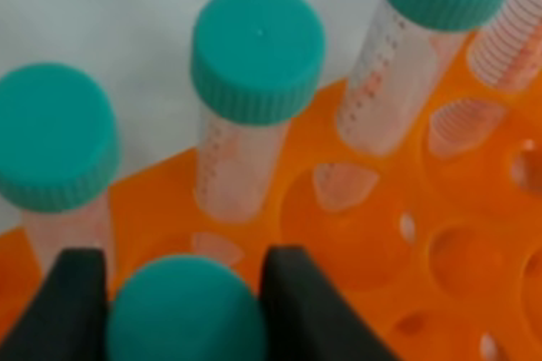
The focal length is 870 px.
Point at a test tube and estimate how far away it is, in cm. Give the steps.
Location: (185, 335)
Edge pixels: (106, 346), (265, 346)
Span in pixels = 265 - 106 = 159 px
Physical span ~ 1.9 cm
Distance from the camera = focal length * physical span / span in pixels = 870 * 1.9 / 159 = 10.4 cm
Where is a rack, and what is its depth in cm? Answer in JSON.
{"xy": [498, 282], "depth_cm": 18.7}
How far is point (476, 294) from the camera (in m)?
0.187
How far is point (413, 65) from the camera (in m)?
0.166
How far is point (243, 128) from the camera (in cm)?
14.2
